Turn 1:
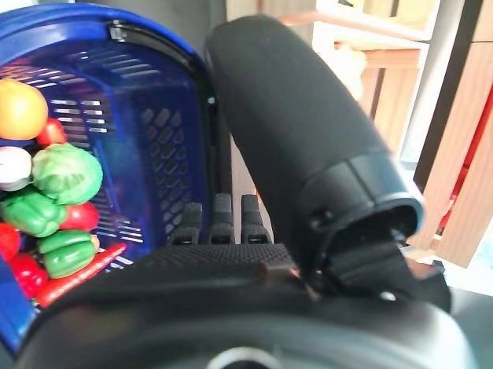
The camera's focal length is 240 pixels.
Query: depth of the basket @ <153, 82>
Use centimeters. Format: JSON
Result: {"estimate_cm": 32.0}
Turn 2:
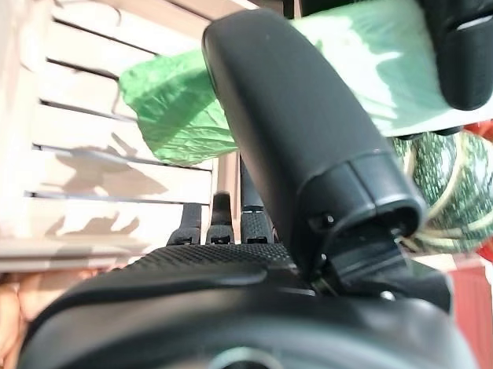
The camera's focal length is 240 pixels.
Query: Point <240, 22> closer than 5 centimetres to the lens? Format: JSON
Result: {"estimate": false}
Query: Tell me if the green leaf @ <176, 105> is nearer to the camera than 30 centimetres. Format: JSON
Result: {"estimate": true}
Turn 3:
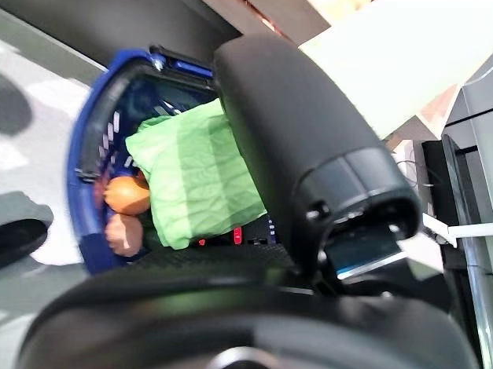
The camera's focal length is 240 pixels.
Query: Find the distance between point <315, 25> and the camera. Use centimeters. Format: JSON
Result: {"estimate_cm": 27.0}
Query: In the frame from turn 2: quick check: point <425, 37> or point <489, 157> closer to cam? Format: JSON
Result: {"estimate": "point <425, 37>"}
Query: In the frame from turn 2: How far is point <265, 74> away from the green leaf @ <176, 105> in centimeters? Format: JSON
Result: {"estimate_cm": 9.0}
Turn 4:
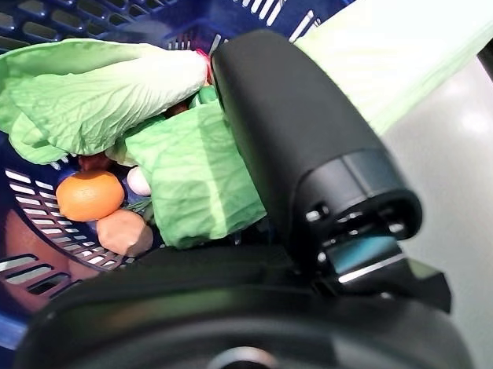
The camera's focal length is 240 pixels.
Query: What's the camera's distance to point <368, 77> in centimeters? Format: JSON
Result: {"estimate_cm": 11.1}
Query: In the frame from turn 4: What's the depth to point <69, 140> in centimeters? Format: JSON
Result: {"estimate_cm": 21.4}
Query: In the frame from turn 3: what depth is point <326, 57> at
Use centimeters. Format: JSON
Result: {"estimate_cm": 11.6}
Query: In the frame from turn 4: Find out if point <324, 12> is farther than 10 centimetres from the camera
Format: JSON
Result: {"estimate": true}
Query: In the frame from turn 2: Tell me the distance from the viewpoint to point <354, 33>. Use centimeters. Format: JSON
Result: {"estimate_cm": 11.6}
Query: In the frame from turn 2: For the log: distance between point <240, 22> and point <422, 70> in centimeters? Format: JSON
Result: {"estimate_cm": 9.4}
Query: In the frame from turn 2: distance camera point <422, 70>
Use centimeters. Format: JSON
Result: {"estimate_cm": 11.4}
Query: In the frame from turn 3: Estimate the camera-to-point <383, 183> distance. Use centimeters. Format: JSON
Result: {"estimate_cm": 4.7}
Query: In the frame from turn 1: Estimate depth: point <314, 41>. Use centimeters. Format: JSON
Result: {"estimate_cm": 22.2}
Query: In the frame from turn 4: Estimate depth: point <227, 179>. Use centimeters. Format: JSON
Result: {"estimate_cm": 11.5}
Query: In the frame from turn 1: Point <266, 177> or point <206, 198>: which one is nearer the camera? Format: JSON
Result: {"estimate": "point <266, 177>"}
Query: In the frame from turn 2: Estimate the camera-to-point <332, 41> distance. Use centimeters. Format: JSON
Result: {"estimate_cm": 11.7}
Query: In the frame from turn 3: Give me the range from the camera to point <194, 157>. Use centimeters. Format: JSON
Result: {"estimate_cm": 11.9}
